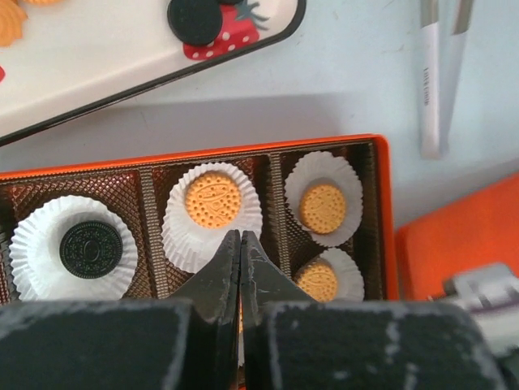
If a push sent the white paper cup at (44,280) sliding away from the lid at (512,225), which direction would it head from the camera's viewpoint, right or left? left
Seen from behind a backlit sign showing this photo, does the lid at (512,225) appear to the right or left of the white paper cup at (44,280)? left
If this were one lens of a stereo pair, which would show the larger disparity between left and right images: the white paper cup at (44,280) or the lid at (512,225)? the white paper cup
